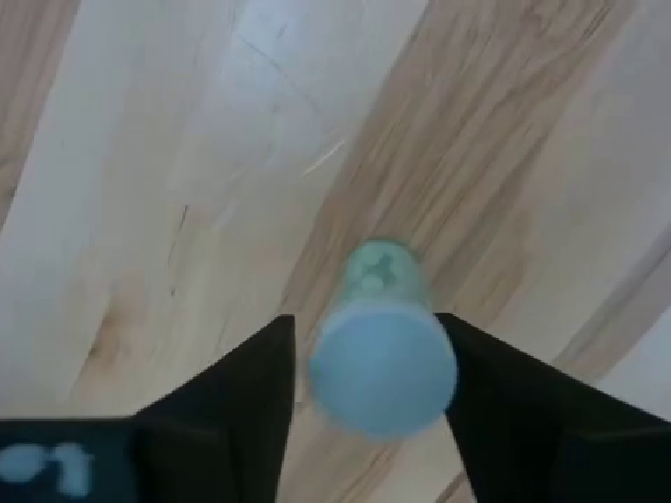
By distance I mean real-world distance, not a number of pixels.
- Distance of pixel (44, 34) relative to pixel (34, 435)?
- 0.144 m.
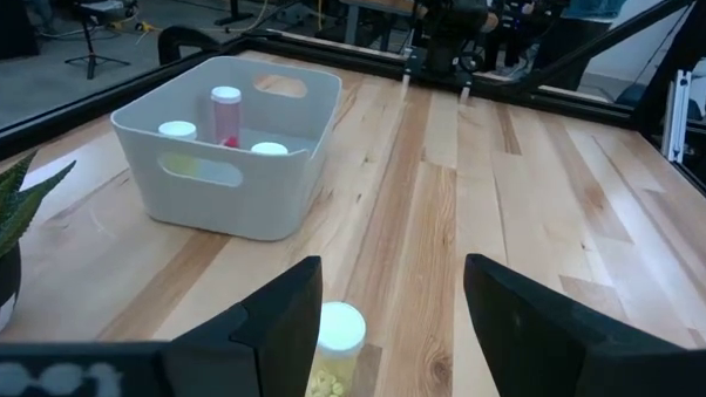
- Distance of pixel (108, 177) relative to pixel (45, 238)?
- 0.084 m.
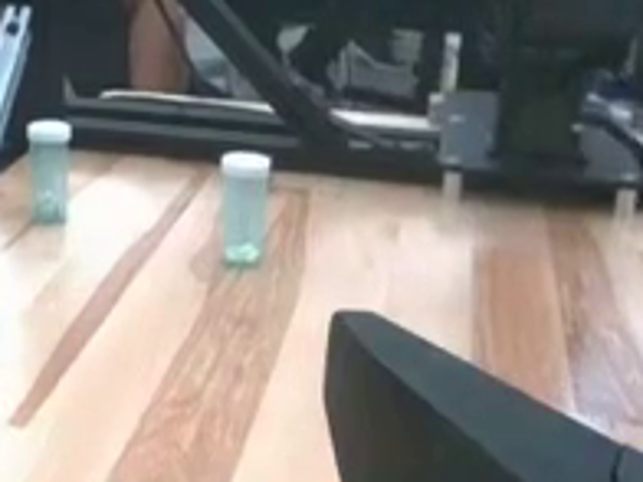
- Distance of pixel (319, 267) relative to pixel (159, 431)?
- 0.197 m.
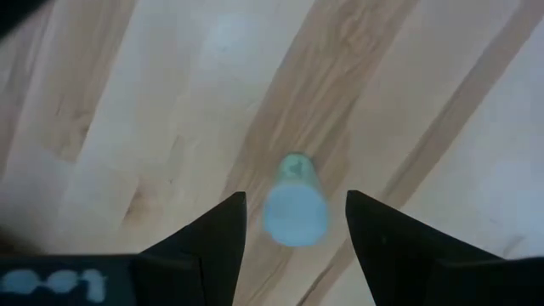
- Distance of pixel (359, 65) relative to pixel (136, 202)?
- 0.169 m.
